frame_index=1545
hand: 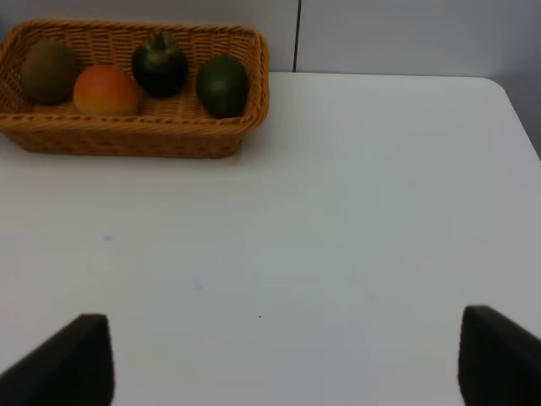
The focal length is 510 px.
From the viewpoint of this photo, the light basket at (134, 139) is five hundred eighteen millimetres away.
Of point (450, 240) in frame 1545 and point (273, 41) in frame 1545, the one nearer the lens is point (450, 240) in frame 1545.
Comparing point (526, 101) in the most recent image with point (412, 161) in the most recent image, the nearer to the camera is point (412, 161) in the most recent image.
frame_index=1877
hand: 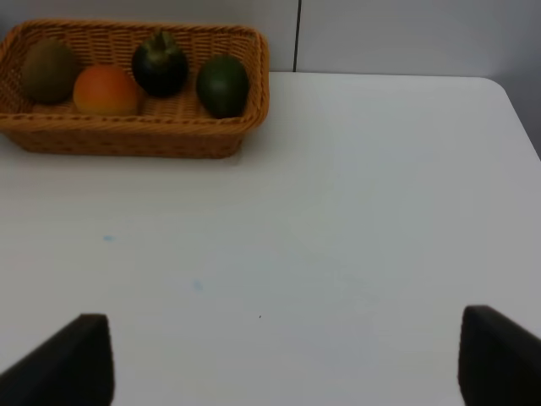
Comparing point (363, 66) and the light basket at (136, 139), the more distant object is point (363, 66).
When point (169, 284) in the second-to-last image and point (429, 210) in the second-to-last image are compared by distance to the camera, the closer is point (169, 284) in the second-to-last image.
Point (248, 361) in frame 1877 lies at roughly four hundred millimetres from the camera.
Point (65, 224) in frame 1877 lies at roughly four hundred ninety-two millimetres from the camera.
